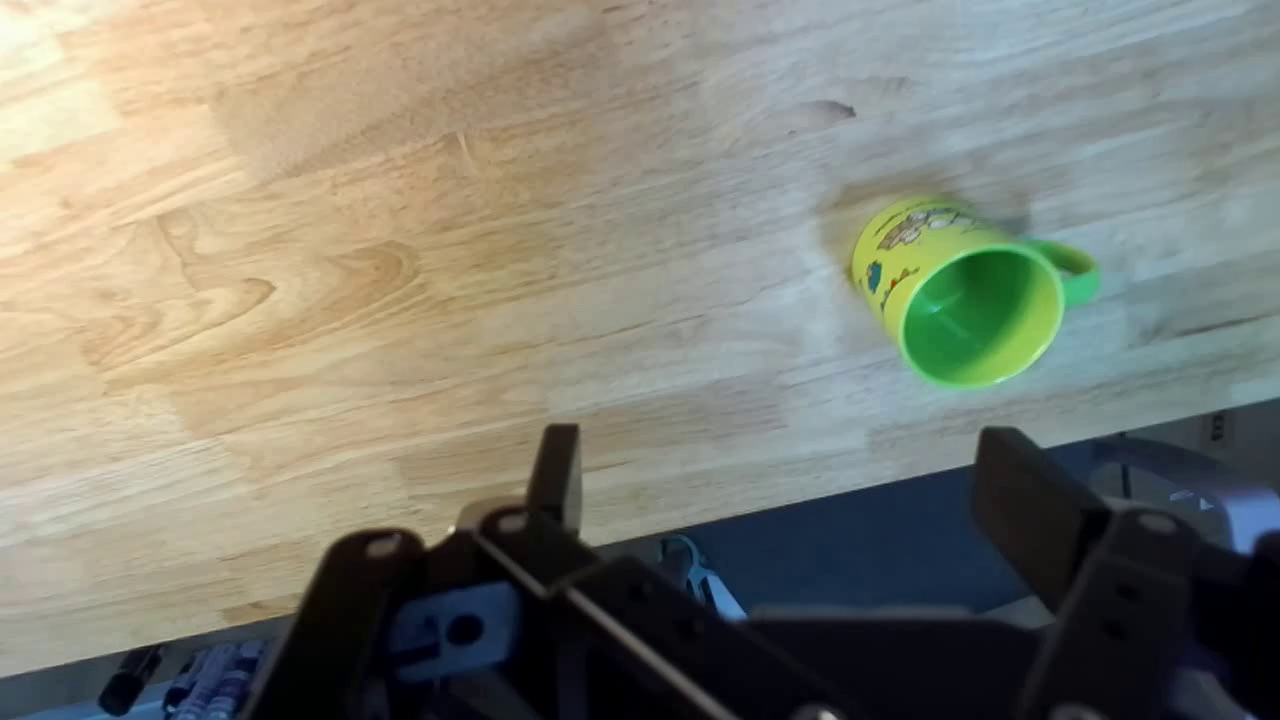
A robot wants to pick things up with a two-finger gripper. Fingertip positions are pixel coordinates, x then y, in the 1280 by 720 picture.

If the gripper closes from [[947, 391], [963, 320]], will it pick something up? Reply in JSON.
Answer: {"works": true}

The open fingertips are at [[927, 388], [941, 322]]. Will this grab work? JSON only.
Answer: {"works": true}

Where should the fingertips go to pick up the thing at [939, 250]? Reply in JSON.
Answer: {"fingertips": [[869, 323], [1014, 220]]}

